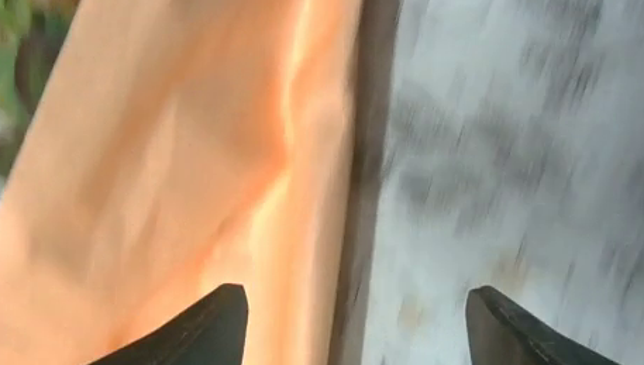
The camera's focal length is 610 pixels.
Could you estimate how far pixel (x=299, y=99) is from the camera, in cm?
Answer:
Maybe 19.2 centimeters.
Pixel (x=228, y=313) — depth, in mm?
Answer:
129 millimeters or so.
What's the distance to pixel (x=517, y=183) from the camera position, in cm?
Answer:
I'd estimate 15.7 centimeters.
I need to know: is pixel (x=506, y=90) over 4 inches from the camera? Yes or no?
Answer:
yes
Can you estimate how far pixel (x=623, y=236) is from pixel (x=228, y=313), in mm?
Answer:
Approximately 92 millimeters.
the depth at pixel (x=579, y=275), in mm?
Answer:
Pixel (x=579, y=275) sits about 147 millimeters away.
